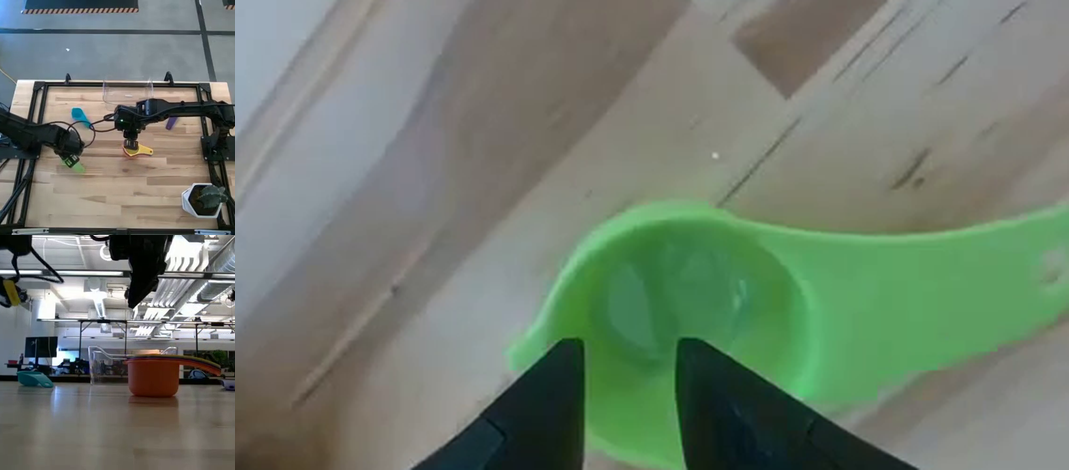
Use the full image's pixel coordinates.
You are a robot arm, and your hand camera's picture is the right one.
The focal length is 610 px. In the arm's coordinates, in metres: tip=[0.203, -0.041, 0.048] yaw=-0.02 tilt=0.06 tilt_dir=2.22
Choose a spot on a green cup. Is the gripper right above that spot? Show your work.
Green cup: at (801, 304)
Going straight down, the gripper lands at: (627, 272)
Error right in the image ≈ 0.040 m
Error up in the image ≈ 0.000 m
Image right, in the arm's axes = (cos(yaw), sin(yaw)) = (cos(-0.02), sin(-0.02)) = (1.000, -0.020)
Image up, in the arm's axes = (-sin(yaw), cos(yaw)) = (0.020, 1.000)
Move = error right · image right + error up · image up = 0.040 · (1.000, -0.020) + 0.000 · (0.020, 1.000) = (0.040, -0.001) m
Target = tip + move = (0.203, -0.041) + (0.040, -0.001) = (0.243, -0.042) m
Length of the move = √(0.040² + (-0.001)²) = 0.040 m
Lined up (within 0.02 m)? 0.040 ≥ 0.02, so no
